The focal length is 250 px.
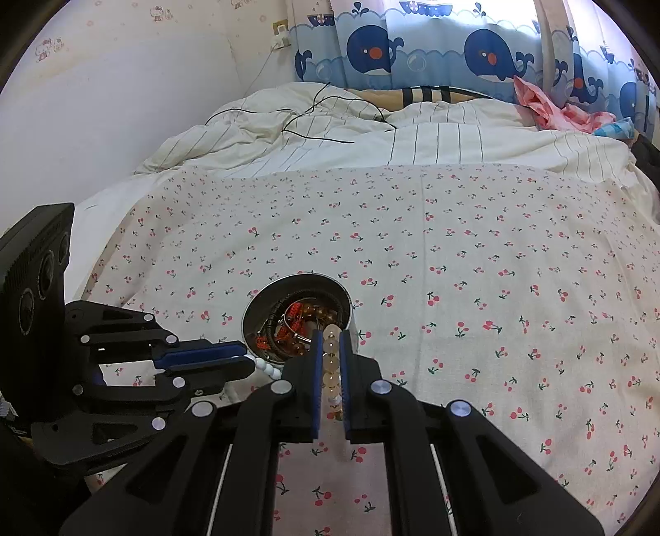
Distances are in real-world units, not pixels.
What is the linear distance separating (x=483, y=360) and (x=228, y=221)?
43.6cm

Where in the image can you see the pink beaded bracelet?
[332, 363]

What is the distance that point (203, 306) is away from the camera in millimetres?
296

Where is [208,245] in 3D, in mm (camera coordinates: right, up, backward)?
(-203, 51, -384)

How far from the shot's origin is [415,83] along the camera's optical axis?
0.746 m

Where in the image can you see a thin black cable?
[313, 106]

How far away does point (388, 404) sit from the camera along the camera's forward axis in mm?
71

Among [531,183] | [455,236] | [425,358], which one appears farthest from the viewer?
[531,183]

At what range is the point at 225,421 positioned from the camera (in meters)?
0.068

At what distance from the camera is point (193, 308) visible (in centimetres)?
30.2

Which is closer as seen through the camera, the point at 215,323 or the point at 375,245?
the point at 215,323

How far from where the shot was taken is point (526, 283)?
209 mm

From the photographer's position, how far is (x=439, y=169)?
417 millimetres

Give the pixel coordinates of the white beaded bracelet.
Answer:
(268, 366)

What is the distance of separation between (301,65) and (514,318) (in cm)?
115.8

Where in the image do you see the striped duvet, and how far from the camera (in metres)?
[453,136], 0.497 metres

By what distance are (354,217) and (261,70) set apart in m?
1.048

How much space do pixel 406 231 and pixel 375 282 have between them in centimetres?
9.8

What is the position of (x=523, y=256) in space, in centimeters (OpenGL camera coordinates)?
(22.6, 2.3, -23.5)

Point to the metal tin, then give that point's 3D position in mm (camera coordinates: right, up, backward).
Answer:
(351,309), at (16, -27, -204)

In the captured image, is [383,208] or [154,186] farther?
[154,186]

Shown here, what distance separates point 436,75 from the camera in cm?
69.2
